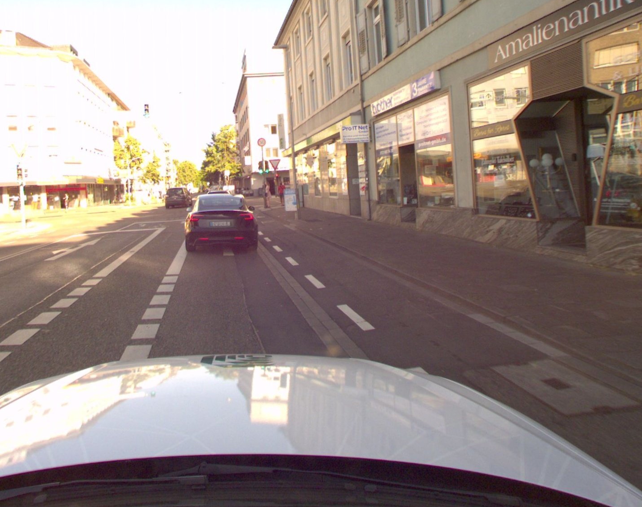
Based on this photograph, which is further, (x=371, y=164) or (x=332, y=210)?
(x=332, y=210)

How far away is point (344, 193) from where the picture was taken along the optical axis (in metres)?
18.4

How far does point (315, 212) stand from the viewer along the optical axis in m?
21.8

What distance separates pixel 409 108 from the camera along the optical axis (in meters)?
12.2

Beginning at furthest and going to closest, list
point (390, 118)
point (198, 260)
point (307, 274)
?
point (390, 118) → point (198, 260) → point (307, 274)

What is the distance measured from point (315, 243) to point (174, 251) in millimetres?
3665

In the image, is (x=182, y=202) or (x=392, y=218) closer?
(x=392, y=218)

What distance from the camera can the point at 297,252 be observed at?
1037cm

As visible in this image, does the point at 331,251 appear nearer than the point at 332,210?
Yes

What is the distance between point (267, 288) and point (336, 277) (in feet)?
4.14

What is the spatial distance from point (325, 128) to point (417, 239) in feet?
35.8

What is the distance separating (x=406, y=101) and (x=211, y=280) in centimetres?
762

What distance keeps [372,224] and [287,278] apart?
24.3 ft

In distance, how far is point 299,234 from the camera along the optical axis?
44.8 ft

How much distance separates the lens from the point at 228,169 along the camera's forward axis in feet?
189

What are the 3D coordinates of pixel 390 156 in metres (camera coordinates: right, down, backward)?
(2.32, -3.20, -15.03)

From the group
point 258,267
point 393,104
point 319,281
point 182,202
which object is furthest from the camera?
point 182,202

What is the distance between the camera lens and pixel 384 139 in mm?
14072

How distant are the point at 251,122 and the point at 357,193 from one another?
4144cm

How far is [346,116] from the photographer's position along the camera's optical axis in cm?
1701

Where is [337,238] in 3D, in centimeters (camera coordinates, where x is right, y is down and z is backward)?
(43, -37, -1153)

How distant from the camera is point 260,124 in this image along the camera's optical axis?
55707mm

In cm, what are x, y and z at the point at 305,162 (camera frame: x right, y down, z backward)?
(-77, -500, -2444)
